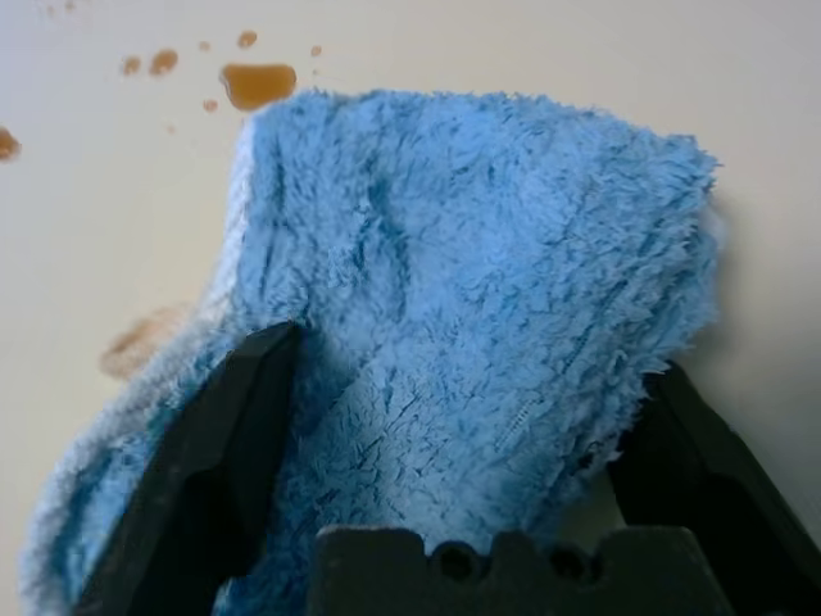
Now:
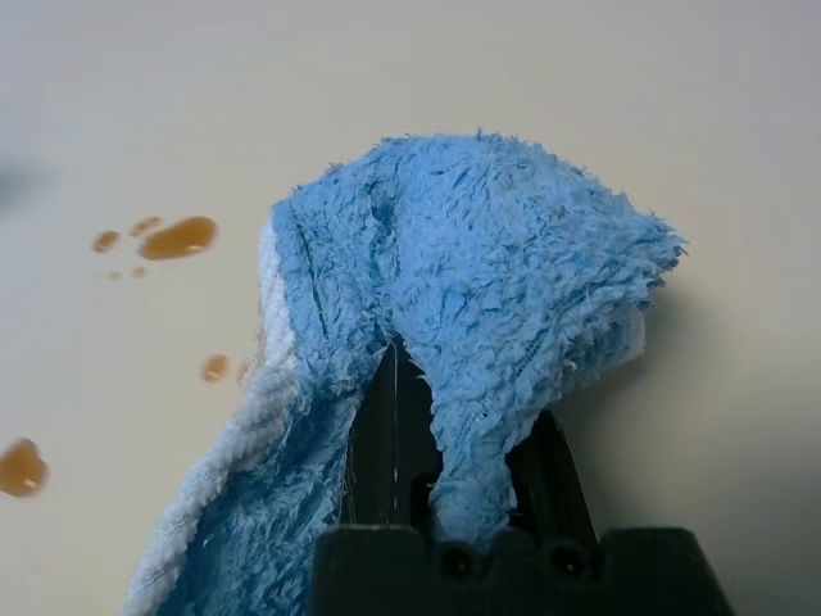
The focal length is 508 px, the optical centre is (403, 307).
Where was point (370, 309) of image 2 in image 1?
moved
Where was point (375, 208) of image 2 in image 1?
moved
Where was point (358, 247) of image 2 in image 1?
moved
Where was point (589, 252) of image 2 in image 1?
moved
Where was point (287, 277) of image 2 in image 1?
moved
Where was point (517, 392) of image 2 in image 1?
moved
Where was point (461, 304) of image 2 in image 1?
moved
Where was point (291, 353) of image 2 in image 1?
moved
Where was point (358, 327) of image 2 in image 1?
moved
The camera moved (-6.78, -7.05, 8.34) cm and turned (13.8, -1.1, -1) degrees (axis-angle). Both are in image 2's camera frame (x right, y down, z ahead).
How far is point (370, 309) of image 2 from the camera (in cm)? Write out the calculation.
Same point in image 1: it moved, so can't triangulate
Depth ~ 10.2 cm
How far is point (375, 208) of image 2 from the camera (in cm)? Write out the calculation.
Same point in image 1: it moved, so can't triangulate
Depth ~ 10.7 cm
